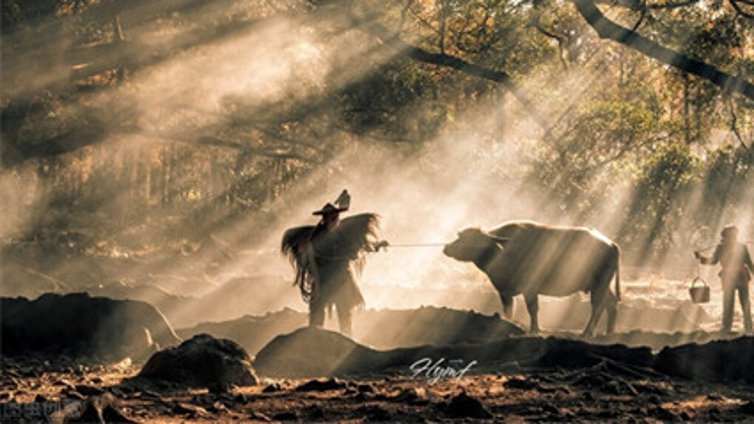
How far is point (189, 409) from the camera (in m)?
12.930
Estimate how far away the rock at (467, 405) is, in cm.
1253.9
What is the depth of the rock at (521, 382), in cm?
1517.2
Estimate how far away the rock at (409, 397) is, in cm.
1380.5
